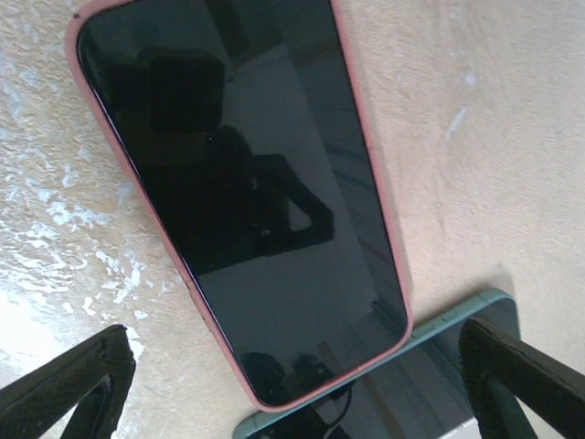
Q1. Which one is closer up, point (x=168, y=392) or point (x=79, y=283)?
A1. point (x=79, y=283)

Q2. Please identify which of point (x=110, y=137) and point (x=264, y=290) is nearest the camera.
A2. point (x=110, y=137)

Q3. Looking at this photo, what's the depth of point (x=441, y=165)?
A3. 14.2 centimeters

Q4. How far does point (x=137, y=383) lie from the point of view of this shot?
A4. 13.3 centimeters

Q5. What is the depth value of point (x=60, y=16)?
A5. 9.1 centimeters

